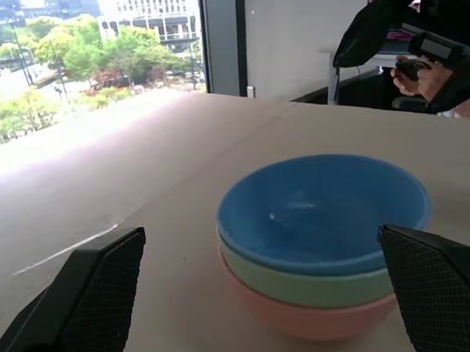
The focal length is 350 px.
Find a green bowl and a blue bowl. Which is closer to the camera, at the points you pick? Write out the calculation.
Green bowl: at (299, 289), depth ≈ 18.3 cm
Blue bowl: at (305, 215), depth ≈ 28.8 cm
Compare the depths: 18.3 < 28.8
Answer: green bowl
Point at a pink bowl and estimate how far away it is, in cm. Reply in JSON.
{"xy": [312, 324], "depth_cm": 19.6}
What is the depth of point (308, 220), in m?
0.29
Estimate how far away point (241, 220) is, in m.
0.26
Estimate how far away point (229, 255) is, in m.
0.21
